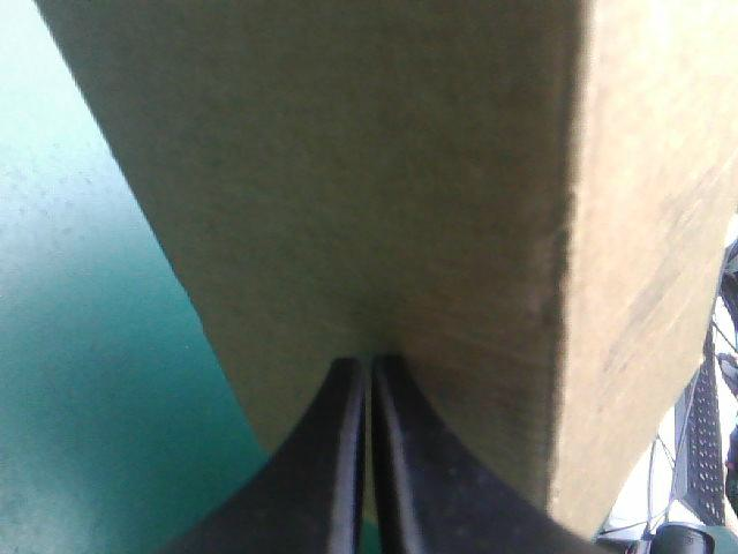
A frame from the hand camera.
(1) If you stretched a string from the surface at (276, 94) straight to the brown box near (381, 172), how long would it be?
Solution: 2.3 centimeters.
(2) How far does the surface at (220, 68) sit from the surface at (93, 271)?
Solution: 25.8 centimeters.
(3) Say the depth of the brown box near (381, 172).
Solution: 9.1 centimeters.
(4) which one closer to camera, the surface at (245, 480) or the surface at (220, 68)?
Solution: The surface at (220, 68).
